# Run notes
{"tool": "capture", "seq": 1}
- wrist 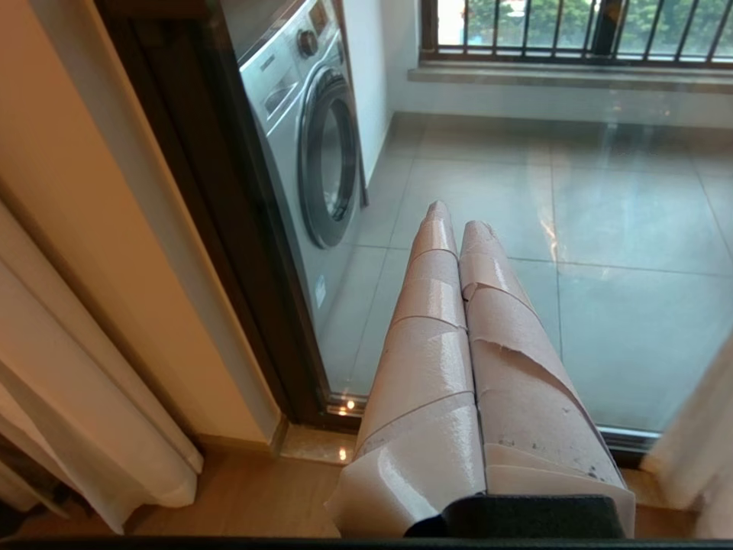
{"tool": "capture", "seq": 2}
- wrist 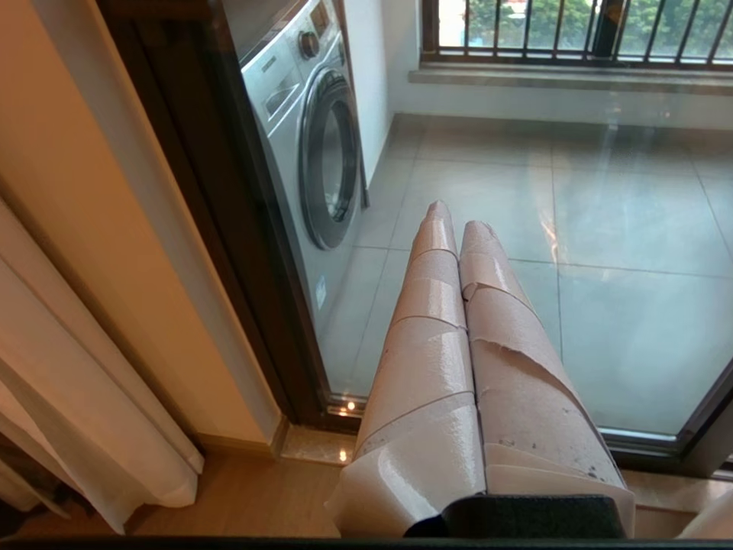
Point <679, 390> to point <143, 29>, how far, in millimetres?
Straight line: 1083 mm.
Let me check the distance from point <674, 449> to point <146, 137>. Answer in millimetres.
About 1219 mm, straight-line.
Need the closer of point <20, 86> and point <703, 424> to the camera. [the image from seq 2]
Point <20, 86> is closest.
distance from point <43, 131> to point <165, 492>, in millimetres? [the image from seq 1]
They're about 854 mm apart.
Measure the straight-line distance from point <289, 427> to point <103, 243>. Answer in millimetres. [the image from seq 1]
It's about 780 mm.
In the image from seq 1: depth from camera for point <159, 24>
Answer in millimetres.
Somewhere near 512 mm.
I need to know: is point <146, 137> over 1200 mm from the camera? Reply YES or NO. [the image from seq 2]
NO
